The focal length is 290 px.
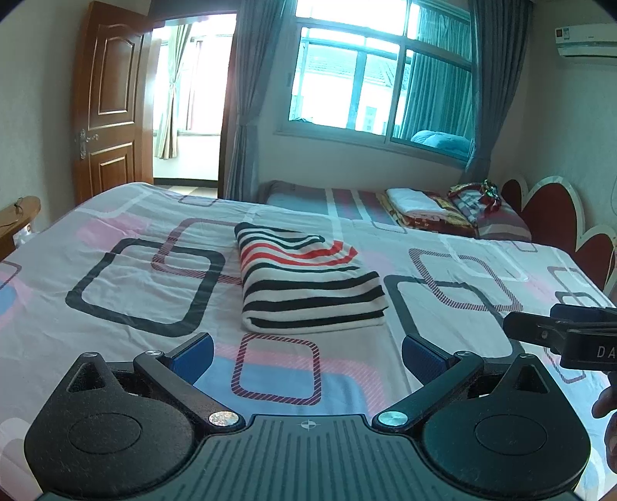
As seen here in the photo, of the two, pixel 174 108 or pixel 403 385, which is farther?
pixel 174 108

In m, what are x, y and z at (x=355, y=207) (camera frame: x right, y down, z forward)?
(0.325, -0.419, 1.947)

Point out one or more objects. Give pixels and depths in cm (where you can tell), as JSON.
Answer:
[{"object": "striped garment", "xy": [309, 281], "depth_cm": 47.3}, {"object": "red headboard", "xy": [559, 216]}, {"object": "patterned bed sheet", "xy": [127, 278], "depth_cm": 47.9}]

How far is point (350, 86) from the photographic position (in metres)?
1.998

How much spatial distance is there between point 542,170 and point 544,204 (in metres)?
0.330

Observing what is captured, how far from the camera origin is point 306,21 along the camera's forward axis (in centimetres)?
160.2

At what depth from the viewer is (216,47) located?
2.729 metres

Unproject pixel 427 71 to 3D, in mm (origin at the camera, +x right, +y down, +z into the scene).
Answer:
(1162, -1932, 2165)

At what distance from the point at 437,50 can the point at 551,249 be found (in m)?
1.914

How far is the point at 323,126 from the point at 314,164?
31.6cm

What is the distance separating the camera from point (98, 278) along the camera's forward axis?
45.3 cm

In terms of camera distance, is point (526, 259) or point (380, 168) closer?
point (526, 259)

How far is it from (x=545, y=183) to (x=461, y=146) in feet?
3.125

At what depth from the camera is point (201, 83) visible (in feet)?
9.922

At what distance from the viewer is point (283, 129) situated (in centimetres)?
203.5

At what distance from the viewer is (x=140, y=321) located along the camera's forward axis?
0.408 m

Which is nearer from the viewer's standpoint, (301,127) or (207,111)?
(301,127)

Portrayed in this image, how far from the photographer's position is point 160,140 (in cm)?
329.9
